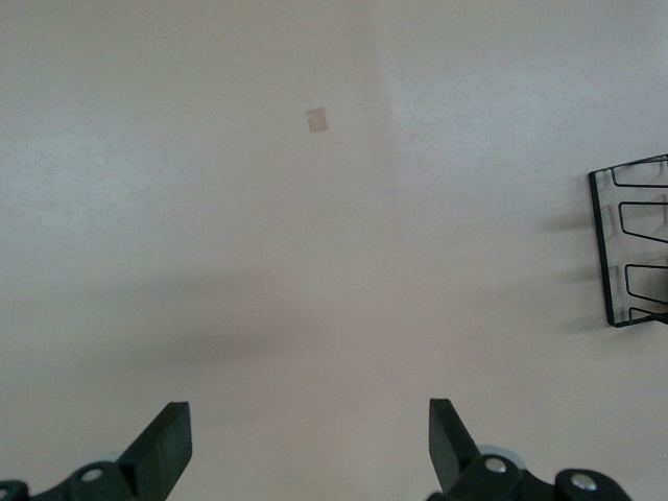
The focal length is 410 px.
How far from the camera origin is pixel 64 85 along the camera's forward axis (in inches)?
20.73

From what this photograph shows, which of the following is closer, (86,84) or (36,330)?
(86,84)

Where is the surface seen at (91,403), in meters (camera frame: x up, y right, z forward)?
(-0.221, -0.367, 0.598)

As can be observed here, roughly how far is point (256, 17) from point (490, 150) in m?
0.353

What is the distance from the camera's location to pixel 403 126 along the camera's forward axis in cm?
53.9

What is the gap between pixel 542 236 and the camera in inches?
22.21

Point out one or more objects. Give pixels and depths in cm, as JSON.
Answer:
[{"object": "holder", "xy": [627, 251], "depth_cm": 56.8}]

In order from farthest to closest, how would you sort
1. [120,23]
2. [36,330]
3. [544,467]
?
[544,467] → [36,330] → [120,23]

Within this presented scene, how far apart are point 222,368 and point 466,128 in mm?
481

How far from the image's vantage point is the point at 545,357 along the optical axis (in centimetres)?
59.3

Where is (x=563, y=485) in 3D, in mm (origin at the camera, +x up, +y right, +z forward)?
(-55, 54, 96)

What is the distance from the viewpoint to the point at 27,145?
1.765ft

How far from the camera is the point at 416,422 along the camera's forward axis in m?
0.607

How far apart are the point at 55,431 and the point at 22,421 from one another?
0.165ft

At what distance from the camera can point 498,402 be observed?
1.979 ft

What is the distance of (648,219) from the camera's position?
1.841 feet

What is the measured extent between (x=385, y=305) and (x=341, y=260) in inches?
3.56

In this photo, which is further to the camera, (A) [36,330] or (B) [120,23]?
(A) [36,330]
